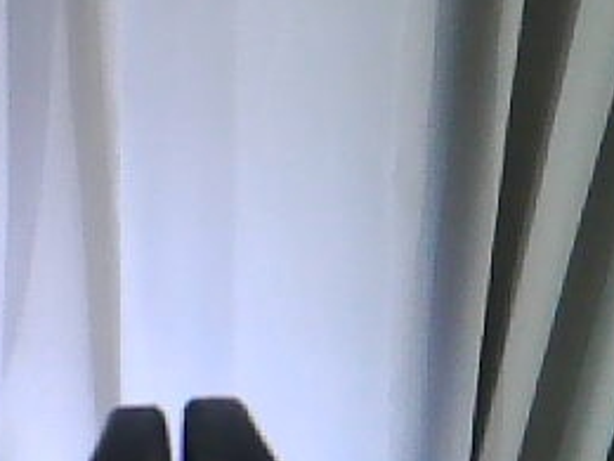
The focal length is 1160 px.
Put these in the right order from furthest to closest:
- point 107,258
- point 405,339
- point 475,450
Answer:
point 475,450
point 405,339
point 107,258

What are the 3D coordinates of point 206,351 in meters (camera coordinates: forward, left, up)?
(0.918, 0.079, -0.095)

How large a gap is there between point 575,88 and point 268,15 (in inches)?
10.97

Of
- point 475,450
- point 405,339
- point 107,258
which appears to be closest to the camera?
point 107,258

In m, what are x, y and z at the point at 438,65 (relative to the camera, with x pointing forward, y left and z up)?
(0.932, -0.102, 0.130)

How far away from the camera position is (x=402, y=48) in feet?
2.77

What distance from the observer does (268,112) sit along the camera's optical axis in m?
0.86

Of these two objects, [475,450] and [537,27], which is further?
[475,450]

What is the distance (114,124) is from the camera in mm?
795

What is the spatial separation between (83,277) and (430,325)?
333mm

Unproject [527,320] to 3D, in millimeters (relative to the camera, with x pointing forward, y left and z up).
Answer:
(1076, -194, -79)

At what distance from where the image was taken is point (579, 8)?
93.2cm

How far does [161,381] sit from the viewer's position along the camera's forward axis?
899mm

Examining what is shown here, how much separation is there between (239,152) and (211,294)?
115mm

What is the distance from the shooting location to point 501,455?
115.4cm

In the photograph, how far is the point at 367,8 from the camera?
2.728 feet

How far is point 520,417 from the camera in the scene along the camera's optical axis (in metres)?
1.14

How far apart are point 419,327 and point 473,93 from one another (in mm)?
194

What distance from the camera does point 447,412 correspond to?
1.11 metres

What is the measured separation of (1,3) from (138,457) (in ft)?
2.59

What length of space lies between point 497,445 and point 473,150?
1.033 ft

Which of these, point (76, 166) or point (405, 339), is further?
point (405, 339)
